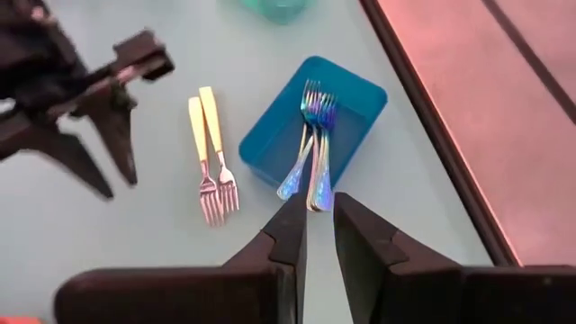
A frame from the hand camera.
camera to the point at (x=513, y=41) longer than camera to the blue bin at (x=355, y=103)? Yes
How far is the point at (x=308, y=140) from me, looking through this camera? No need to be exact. Roughly 43 cm
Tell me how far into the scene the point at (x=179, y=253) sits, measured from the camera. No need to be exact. Roughly 38 cm
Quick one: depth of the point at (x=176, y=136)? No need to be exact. Roughly 44 cm
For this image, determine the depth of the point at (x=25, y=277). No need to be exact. Roughly 37 cm
